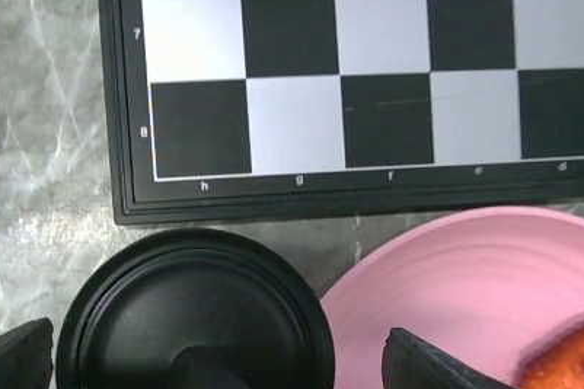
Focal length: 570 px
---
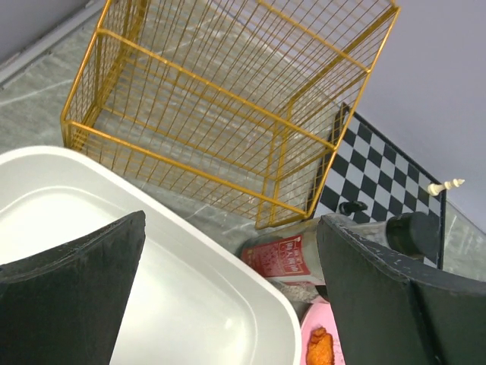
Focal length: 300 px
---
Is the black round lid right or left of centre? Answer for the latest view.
Right.

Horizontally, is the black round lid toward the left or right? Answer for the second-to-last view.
Left.

